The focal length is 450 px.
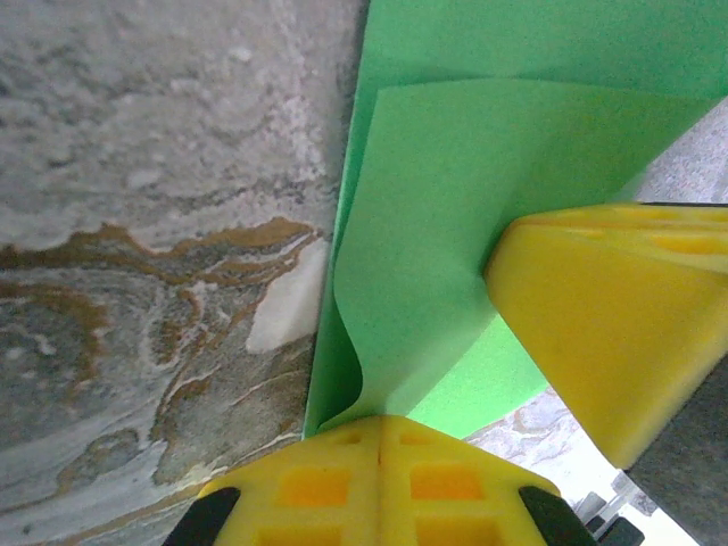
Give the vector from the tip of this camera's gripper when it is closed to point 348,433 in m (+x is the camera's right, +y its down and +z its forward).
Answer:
(-0.005, -0.006, -0.013)

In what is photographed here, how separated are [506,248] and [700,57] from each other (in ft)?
0.22

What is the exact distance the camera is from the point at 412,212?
0.07 meters

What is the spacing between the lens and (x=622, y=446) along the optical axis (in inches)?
2.59

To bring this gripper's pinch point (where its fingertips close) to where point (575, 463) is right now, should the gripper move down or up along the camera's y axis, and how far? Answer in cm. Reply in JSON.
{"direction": "down", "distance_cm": 7.4}

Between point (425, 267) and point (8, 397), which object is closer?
point (8, 397)

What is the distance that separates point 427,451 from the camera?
7.3 centimetres

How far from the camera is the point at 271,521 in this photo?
5.7 cm

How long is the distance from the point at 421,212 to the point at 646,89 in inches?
2.51

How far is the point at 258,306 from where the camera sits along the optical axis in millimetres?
60

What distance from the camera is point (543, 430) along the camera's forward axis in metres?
0.18

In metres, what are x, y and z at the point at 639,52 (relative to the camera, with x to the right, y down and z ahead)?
(0.052, -0.042, 0.085)

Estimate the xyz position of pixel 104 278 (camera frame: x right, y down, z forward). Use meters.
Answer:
(-0.027, 0.000, 0.046)

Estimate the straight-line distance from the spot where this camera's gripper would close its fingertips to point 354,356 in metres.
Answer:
0.03

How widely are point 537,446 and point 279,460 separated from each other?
5.73 inches

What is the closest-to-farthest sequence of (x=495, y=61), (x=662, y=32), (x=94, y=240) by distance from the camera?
(x=94, y=240)
(x=495, y=61)
(x=662, y=32)

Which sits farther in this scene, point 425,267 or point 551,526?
point 425,267

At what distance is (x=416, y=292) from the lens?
8.0cm

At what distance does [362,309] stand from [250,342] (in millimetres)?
19

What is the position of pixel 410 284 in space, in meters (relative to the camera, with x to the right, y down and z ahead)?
(0.007, 0.002, 0.077)

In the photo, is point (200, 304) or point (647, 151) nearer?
point (200, 304)

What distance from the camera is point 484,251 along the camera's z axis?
0.09 meters

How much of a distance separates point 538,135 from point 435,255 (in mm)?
27

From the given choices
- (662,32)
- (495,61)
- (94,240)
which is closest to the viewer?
(94,240)

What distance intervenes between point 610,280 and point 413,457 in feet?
0.13

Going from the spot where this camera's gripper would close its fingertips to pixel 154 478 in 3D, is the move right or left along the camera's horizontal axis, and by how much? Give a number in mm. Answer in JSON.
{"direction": "left", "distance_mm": 32}

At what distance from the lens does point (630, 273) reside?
6.4 centimetres
